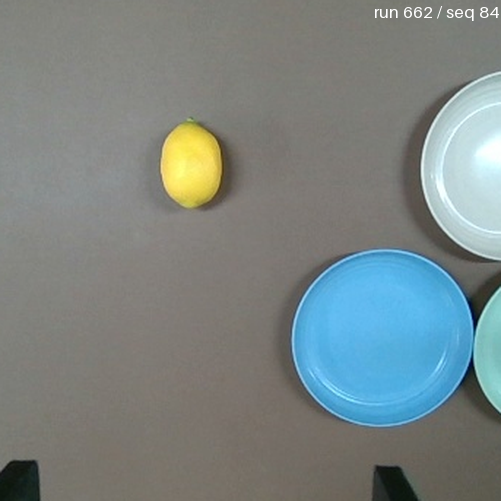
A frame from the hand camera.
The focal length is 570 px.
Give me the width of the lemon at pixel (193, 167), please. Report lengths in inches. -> 2.5 inches
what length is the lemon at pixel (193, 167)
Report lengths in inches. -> 3.6 inches
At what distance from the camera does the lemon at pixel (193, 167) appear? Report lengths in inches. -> 22.2 inches
